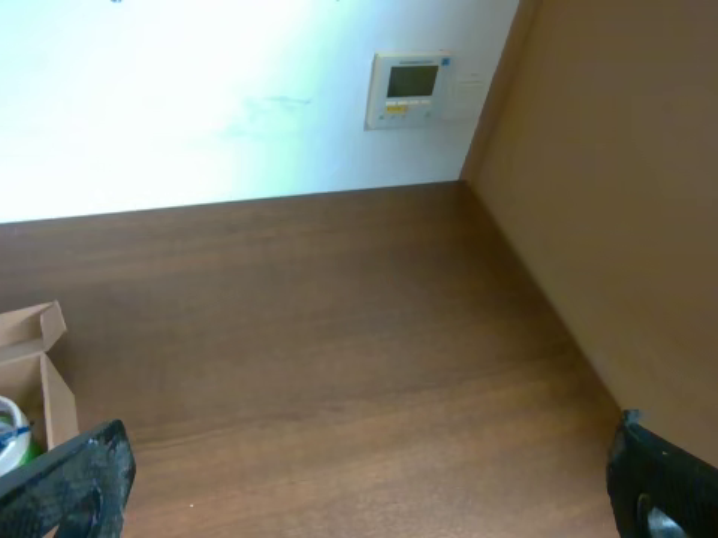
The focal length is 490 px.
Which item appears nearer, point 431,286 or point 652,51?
point 652,51

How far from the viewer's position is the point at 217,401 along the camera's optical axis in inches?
23.74

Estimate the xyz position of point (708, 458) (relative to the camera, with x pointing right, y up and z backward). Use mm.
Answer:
(406, -220, -550)

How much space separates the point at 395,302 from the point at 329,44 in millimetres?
391

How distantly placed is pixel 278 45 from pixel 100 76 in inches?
9.42

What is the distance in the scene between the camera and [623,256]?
0.64 metres

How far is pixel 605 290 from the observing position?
671mm

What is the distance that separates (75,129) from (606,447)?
2.752ft

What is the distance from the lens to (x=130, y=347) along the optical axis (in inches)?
25.17

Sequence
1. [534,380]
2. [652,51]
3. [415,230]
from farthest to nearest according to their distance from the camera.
[415,230] → [534,380] → [652,51]

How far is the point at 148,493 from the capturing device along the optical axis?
0.52 meters

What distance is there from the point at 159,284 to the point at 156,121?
238 mm

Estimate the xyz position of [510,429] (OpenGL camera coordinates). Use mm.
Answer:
(196, -208, -621)

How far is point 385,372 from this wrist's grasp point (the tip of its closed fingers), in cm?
57.3

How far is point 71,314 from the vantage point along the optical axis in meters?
0.66

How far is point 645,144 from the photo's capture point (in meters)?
0.58

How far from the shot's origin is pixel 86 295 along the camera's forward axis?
686mm

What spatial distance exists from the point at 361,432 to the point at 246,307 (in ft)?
0.80

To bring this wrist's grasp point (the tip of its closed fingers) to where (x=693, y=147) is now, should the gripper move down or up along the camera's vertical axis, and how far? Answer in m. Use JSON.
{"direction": "up", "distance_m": 0.170}

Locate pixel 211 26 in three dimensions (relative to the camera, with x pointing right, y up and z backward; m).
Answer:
(-0.193, 0.318, -0.637)

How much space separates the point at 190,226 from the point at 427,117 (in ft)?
1.43

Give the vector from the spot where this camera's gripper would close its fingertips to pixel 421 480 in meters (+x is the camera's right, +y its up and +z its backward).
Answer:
(0.071, -0.213, -0.471)

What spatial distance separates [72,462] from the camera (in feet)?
0.26

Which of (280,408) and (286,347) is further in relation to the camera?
(286,347)

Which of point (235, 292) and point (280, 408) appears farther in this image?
point (235, 292)

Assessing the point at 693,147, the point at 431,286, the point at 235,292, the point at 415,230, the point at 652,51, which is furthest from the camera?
the point at 415,230

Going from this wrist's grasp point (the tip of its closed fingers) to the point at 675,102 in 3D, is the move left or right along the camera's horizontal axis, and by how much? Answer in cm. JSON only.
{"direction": "right", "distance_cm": 36.0}
